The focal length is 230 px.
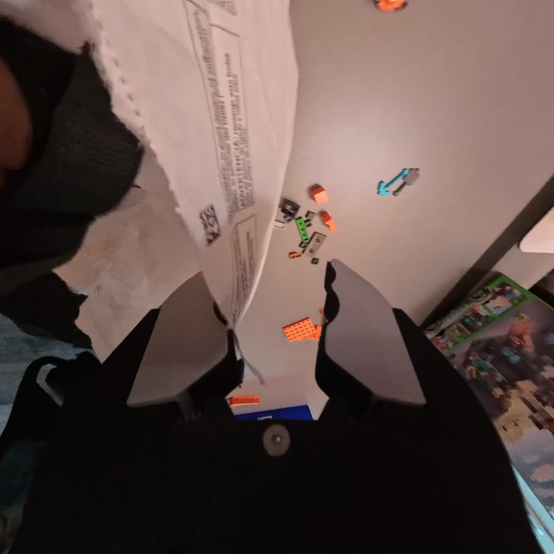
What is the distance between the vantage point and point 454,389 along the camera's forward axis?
0.208 ft

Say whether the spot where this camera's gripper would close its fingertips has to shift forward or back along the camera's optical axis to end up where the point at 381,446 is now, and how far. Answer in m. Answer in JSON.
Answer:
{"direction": "back", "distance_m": 0.096}

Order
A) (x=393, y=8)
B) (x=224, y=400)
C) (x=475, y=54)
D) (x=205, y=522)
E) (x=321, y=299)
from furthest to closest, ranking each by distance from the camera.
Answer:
(x=321, y=299) > (x=475, y=54) > (x=393, y=8) > (x=224, y=400) > (x=205, y=522)

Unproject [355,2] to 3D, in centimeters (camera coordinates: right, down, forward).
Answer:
(5.3, -18.6, 15.7)

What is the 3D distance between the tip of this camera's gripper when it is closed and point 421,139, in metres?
0.20

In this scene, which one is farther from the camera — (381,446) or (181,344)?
(181,344)

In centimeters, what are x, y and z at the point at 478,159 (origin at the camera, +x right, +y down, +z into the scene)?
(21.8, -12.7, 25.1)

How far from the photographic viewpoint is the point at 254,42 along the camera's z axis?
0.268ft

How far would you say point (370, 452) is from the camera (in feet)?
0.16

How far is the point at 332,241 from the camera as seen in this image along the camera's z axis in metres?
0.29

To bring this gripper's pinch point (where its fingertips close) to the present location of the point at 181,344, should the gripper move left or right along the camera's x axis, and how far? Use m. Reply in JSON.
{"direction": "left", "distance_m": 0.031}

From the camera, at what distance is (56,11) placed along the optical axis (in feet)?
0.25

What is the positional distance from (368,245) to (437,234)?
9.8cm

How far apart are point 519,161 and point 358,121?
20.9 centimetres

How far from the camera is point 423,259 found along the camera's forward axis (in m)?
0.34

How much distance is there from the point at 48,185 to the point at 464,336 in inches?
21.76

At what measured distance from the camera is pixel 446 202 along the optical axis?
11.04 inches

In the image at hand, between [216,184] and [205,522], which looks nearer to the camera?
[205,522]

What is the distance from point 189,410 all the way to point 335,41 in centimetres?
24.1

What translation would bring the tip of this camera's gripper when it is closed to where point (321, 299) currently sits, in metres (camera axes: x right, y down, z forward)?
(0.069, 0.043, 0.212)

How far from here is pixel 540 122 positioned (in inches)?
9.34

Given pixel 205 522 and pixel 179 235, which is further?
pixel 179 235

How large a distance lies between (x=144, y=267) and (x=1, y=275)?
203 millimetres

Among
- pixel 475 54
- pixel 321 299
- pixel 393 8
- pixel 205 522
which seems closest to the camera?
pixel 205 522

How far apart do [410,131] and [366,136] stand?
0.144 feet

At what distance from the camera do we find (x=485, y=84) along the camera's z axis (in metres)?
0.20

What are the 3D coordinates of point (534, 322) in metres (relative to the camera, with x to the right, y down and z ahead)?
(0.391, 0.069, 0.354)
